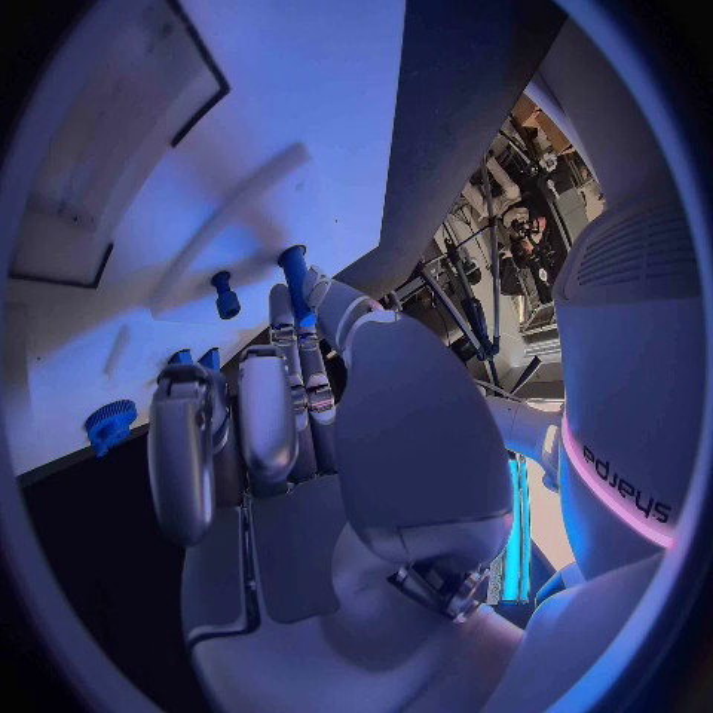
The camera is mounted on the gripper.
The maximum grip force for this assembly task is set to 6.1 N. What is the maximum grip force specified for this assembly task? The maximum grip force is specified as 6.1 N.
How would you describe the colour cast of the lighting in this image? Predominantly blue-purple.
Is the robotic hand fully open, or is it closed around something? Closed around a blue part.
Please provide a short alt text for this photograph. A fisheye view of a robotic hand handling a blue part beside a white work surface with other blue parts.
What's farther from the viewpoint: the surface at column 383, row 196 or the surface at column 223, row 190? The surface at column 383, row 196 is deeper.
What's the depth to the small blue peg at column 296, row 275? The small blue peg at column 296, row 275 sits about 0.123 meters away.
